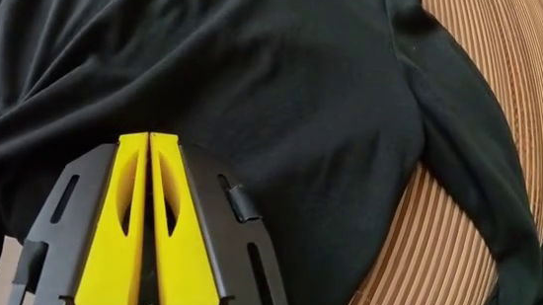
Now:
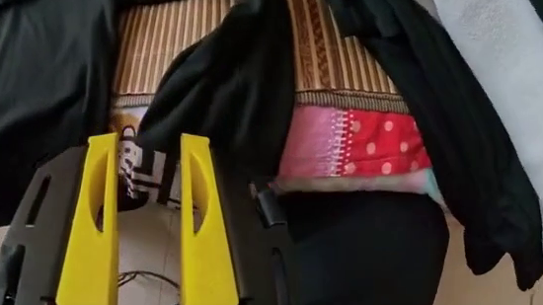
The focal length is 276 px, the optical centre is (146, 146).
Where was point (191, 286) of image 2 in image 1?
moved
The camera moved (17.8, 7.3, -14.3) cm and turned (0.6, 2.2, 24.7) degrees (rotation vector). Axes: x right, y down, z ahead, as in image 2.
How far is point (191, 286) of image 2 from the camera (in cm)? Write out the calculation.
Match in image 1: it moved, so can't triangulate
Depth ≈ 6.3 cm
